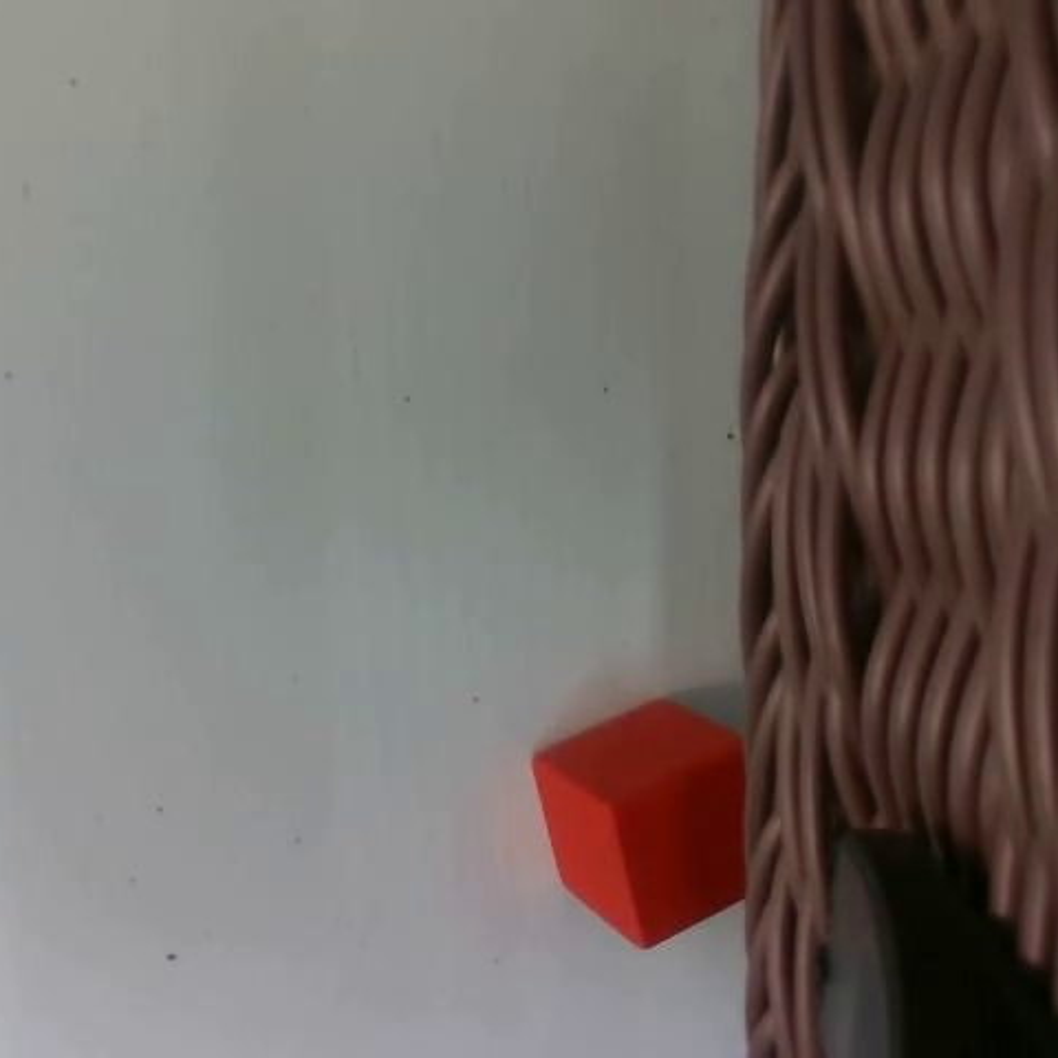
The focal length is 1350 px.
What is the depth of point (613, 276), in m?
0.241
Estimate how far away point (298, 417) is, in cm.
22.2
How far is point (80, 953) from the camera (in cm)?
22.2
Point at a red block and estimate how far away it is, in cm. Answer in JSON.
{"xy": [644, 818], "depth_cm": 22.8}
